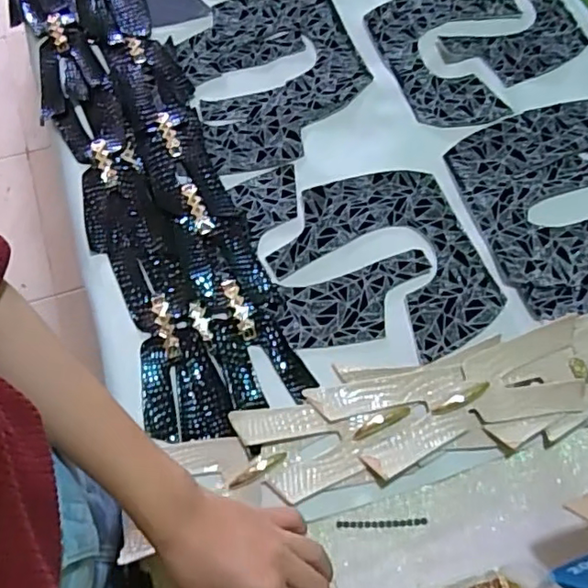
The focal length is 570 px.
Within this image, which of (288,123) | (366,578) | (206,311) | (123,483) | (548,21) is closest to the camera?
(123,483)

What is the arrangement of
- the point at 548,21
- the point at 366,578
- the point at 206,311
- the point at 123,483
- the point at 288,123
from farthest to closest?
1. the point at 548,21
2. the point at 288,123
3. the point at 206,311
4. the point at 366,578
5. the point at 123,483

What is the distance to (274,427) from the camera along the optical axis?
0.488 metres

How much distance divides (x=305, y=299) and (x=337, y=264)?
45mm

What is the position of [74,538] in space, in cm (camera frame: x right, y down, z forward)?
(-13.8, 14.9, 34.9)

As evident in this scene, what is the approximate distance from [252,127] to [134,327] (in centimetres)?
24.6

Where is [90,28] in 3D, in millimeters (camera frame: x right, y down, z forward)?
(-235, -306, 607)

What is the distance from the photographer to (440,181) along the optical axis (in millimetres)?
580

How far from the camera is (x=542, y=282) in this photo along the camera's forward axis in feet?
1.832

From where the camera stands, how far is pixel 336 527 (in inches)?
18.88

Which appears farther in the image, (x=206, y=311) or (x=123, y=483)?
(x=206, y=311)

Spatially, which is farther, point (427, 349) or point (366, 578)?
point (427, 349)

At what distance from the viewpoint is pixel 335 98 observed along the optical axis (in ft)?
1.978

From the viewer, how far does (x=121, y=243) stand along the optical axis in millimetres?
529

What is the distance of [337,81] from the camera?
60.8 cm

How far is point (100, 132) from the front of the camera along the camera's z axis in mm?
564

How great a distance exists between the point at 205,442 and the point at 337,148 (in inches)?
12.36

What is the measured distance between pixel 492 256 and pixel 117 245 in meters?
0.352

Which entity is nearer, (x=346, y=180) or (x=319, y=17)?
(x=346, y=180)

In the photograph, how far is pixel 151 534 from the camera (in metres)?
0.377

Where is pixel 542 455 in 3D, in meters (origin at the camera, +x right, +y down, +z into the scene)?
(0.199, 0.130, 0.520)

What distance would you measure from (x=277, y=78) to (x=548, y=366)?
38.7 centimetres

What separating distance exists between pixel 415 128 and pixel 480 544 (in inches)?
15.11
